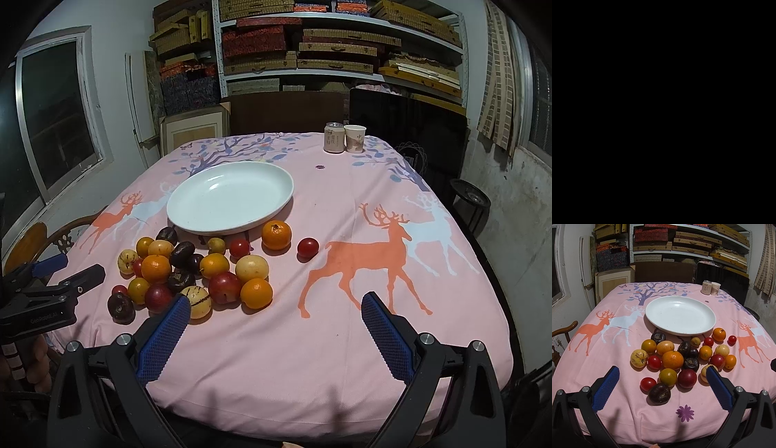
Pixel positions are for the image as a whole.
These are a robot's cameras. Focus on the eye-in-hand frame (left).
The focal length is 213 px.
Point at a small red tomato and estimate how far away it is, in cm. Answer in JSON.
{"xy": [308, 247], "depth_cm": 29.2}
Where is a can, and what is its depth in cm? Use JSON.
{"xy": [333, 137], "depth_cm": 58.5}
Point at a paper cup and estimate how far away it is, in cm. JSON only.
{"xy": [354, 138], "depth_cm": 58.3}
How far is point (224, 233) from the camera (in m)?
0.33
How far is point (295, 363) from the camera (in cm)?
18.6
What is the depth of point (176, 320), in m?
0.09
